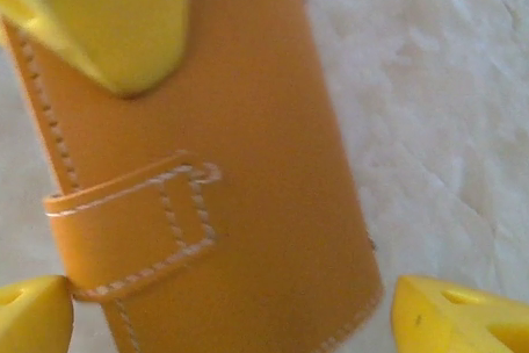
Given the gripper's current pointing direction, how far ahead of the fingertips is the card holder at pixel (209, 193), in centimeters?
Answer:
1.3 centimeters
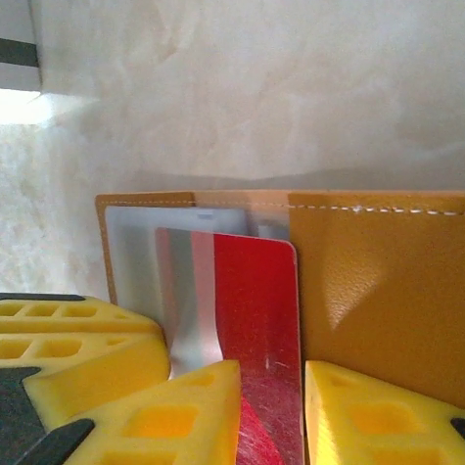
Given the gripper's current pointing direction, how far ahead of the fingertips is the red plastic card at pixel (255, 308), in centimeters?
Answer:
1.1 centimeters
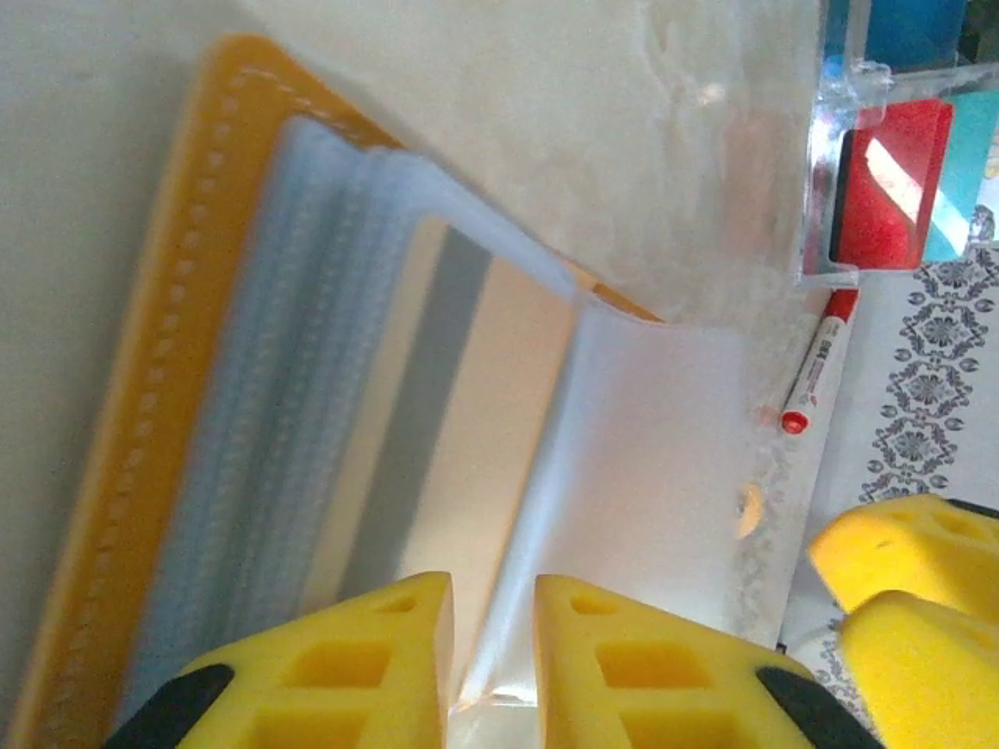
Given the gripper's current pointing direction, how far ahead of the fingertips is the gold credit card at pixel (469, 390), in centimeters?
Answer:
2.4 centimeters
